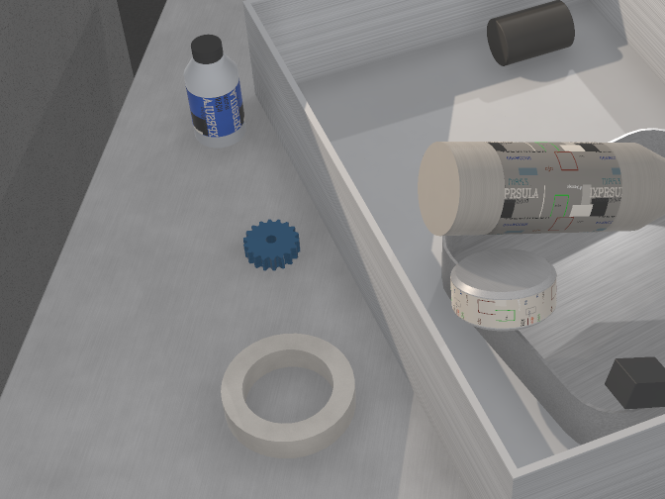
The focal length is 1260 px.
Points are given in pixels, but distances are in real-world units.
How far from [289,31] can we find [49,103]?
0.55 metres

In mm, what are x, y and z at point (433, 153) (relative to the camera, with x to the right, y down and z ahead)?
(82, -77, 1021)

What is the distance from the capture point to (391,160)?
1.26 m

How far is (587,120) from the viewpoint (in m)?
1.28

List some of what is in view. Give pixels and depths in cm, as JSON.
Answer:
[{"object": "gear", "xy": [271, 245], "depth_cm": 117.0}, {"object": "cylinder", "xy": [530, 33], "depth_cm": 131.2}, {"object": "block", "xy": [639, 382], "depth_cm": 95.1}]

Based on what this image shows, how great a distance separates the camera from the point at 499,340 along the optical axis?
106.8cm

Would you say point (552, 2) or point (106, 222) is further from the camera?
point (552, 2)

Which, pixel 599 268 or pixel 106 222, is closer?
pixel 599 268

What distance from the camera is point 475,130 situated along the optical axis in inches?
50.36

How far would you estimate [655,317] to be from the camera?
3.600 feet

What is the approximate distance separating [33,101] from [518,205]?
86.6 cm

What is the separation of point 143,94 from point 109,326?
0.32 metres

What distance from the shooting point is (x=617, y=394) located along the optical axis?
3.178 ft

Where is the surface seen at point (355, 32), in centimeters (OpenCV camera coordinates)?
(2.4, -22.8, 132.5)

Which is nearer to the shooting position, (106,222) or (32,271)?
(106,222)

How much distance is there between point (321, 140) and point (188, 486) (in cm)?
31.9

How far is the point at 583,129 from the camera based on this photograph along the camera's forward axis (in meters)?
1.27

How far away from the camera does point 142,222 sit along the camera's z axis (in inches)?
48.10
